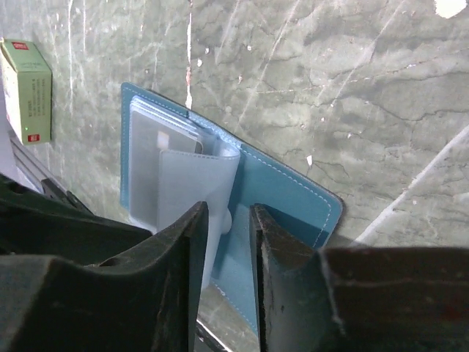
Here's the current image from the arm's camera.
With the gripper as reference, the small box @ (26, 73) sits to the left.
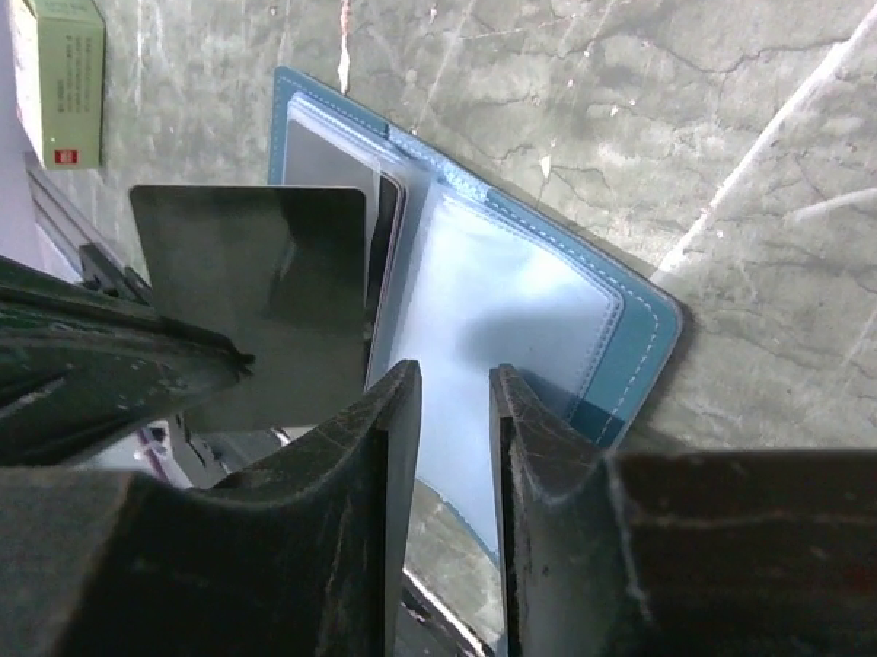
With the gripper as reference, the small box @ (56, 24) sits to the left.
